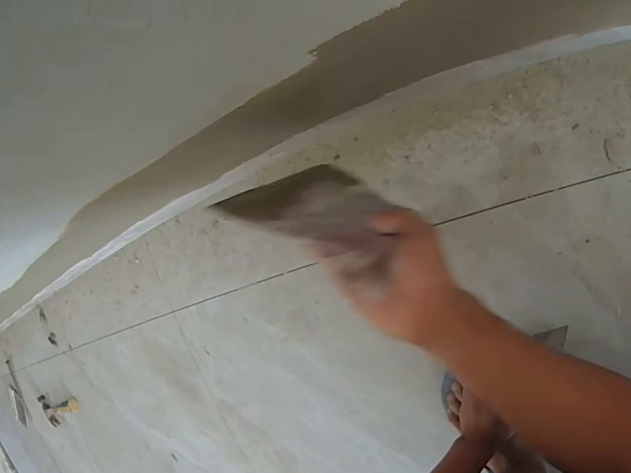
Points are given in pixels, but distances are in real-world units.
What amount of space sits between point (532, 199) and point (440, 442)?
36.7 cm

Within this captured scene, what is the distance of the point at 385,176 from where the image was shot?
0.519m

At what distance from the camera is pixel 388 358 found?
560 millimetres

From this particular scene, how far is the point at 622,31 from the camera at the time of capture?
1.051 ft

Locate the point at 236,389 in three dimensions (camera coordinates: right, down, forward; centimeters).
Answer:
(-14.5, 26.3, 70.6)

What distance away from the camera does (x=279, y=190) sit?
1.223 ft

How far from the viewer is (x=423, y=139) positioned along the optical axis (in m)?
0.488

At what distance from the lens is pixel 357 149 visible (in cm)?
52.6

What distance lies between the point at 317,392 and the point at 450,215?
337 millimetres

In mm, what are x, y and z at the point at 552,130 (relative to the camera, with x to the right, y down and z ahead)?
(262, -128, 420)

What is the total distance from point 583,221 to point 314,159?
0.344m

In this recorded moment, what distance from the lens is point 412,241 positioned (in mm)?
333

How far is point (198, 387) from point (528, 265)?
2.009 feet

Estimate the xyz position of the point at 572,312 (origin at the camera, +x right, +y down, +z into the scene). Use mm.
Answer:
(309, 88, 442)

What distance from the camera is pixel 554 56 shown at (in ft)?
1.304

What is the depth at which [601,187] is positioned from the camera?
1.327ft
